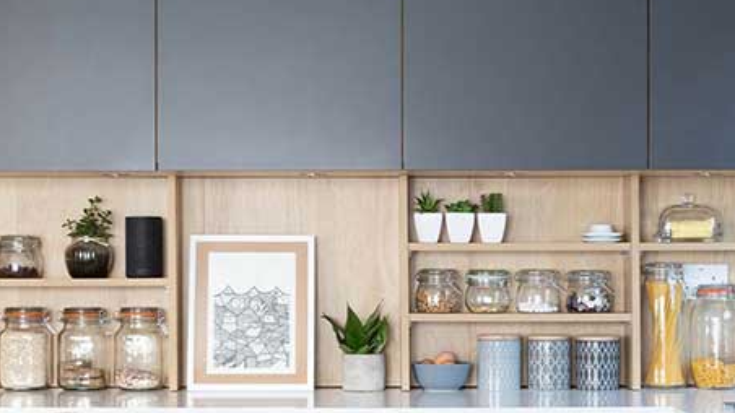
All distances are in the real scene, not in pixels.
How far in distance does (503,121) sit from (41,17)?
1329mm

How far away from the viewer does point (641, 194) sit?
4184 mm

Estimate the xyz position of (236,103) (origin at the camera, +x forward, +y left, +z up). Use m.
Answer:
(3.83, 0.37, 0.29)

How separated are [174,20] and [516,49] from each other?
3.16ft

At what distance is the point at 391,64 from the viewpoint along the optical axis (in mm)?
3820

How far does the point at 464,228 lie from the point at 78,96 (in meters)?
1.19

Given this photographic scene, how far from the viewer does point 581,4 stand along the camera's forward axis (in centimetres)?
380

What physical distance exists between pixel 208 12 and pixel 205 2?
0.09 feet

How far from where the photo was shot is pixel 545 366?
401 centimetres

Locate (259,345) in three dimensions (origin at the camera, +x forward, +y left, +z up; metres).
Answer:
(4.12, 0.33, -0.42)

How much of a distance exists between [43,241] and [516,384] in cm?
151

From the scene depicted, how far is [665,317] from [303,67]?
1306 millimetres

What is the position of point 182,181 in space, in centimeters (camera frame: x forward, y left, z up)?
(420, 57, 8)

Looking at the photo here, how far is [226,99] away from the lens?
383cm

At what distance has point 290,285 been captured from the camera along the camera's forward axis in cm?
415

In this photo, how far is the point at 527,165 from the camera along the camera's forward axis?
12.5 ft

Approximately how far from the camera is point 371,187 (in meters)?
4.21

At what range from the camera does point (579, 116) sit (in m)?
3.80
